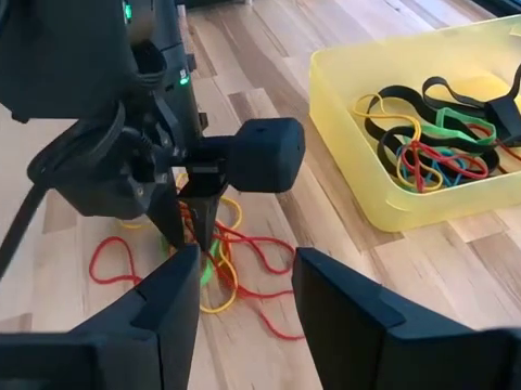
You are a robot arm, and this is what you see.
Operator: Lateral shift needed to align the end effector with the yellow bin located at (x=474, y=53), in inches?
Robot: Best guess: 10.9 in to the right.
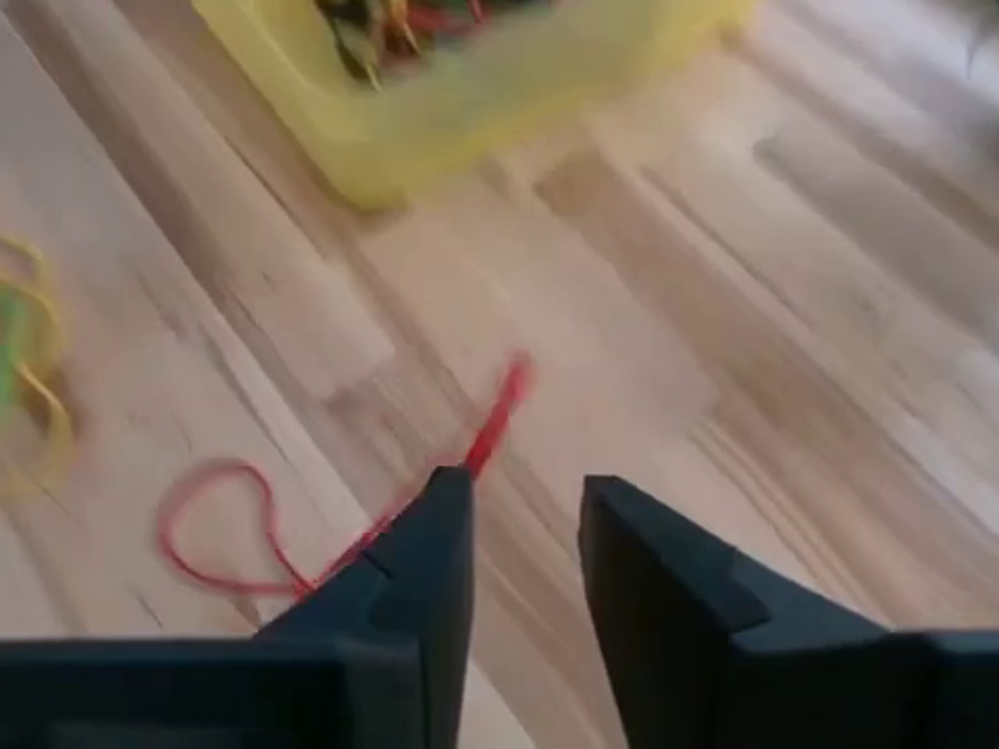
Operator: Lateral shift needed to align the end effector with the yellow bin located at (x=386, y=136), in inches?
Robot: Best guess: 1.6 in to the left.
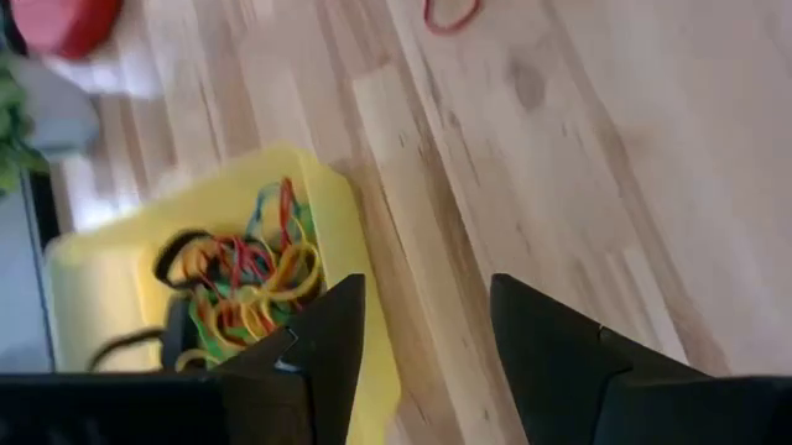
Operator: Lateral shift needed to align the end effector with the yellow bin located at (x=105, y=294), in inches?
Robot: Best guess: 10.5 in to the left.
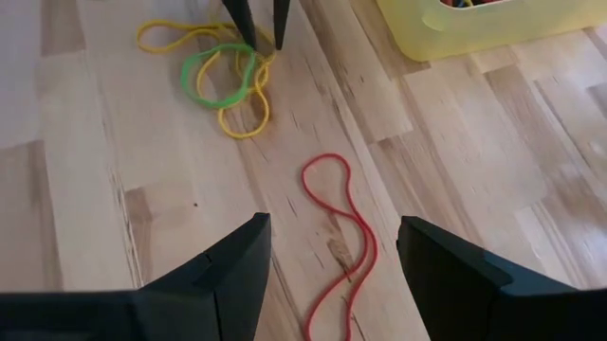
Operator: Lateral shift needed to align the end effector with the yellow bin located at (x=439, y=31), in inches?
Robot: Best guess: 3.3 in to the right.
